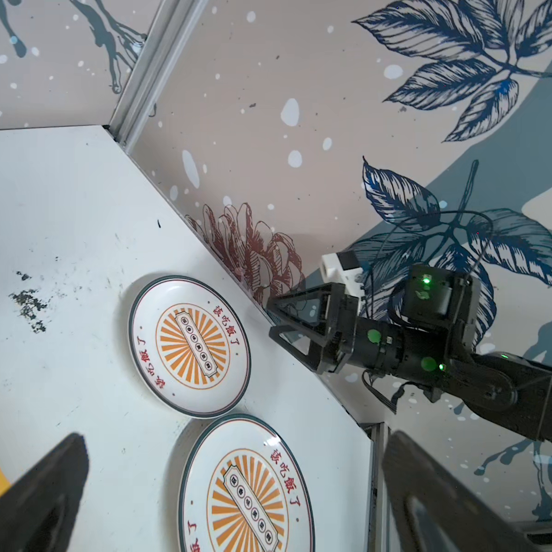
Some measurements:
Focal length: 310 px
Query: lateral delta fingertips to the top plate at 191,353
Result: Just about 55 mm to the left.
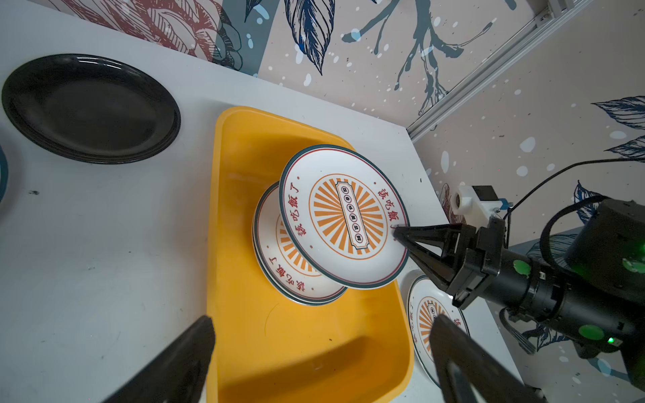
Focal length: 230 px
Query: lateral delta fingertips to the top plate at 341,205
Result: Just about 26 mm to the right.
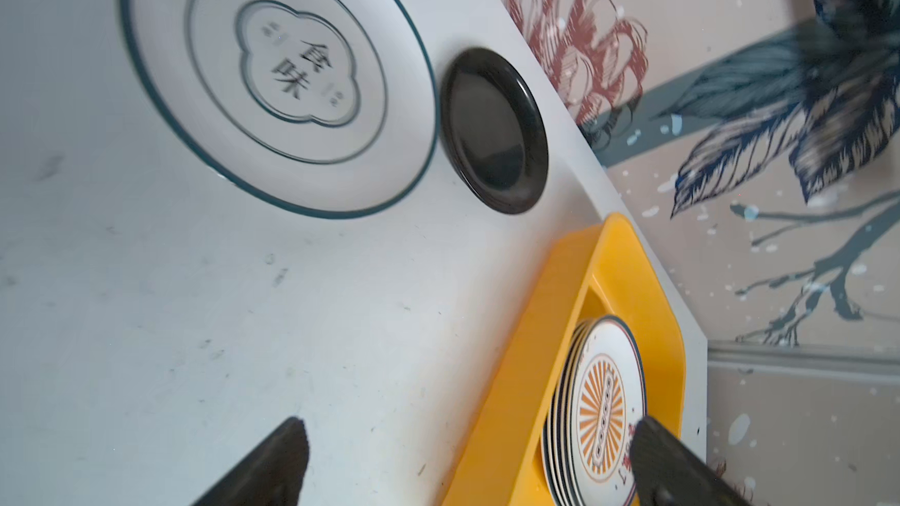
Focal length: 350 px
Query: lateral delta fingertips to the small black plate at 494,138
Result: Just about 27 mm to the right.
